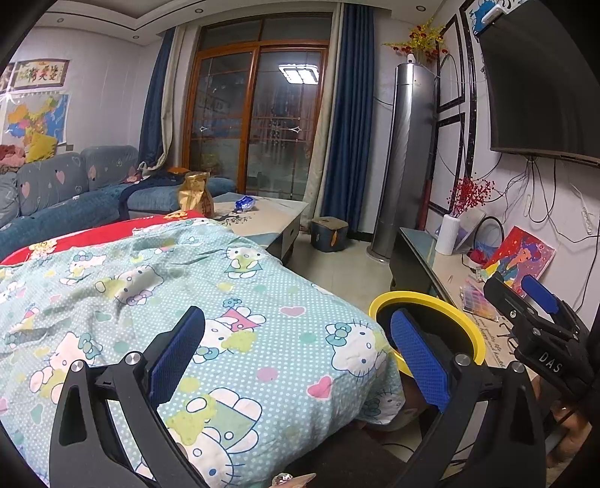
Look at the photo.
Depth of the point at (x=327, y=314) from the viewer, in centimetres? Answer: 31.6 cm
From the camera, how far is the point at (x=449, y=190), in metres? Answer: 1.419 m
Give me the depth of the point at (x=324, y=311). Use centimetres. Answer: 32.3 cm
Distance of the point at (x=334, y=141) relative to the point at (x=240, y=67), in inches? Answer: 59.7 in
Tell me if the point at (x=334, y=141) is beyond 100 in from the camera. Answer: no
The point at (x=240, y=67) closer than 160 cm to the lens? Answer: no
